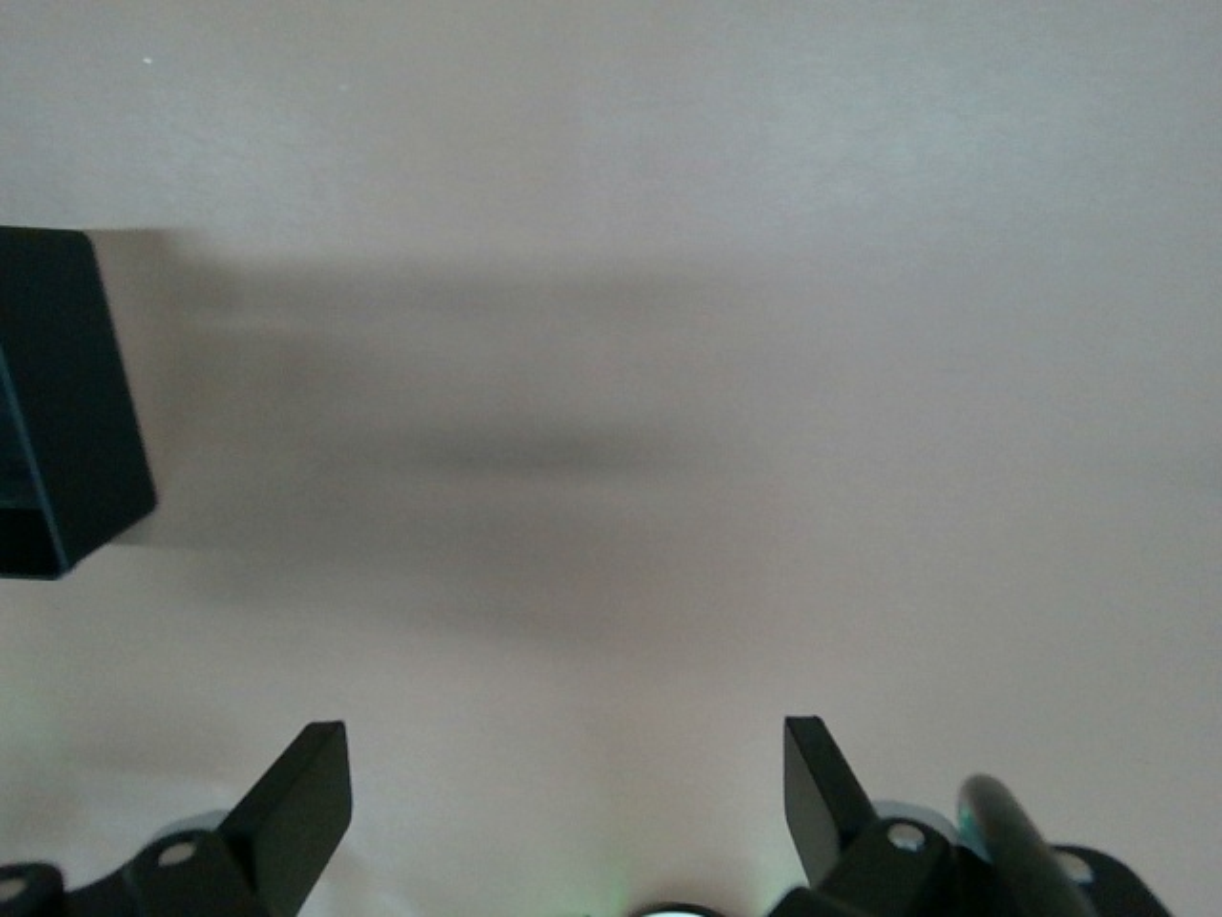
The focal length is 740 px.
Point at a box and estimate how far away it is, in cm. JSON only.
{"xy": [67, 400], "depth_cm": 50.9}
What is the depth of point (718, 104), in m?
0.45
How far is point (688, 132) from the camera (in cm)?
45.6
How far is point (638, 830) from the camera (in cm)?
64.5
